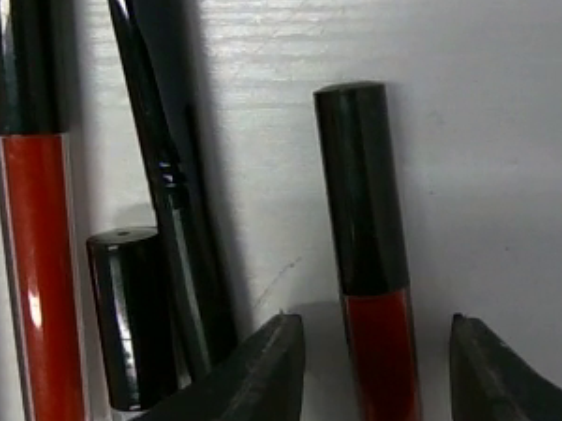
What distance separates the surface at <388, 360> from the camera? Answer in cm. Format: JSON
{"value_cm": 13.7}
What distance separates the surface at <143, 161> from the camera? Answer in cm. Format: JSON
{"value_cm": 14.0}
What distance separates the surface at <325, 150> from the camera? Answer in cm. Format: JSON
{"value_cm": 13.4}
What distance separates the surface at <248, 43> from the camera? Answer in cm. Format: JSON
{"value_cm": 13.9}
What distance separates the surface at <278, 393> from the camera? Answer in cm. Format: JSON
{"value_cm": 11.5}
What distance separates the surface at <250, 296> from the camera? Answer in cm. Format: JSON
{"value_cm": 14.9}
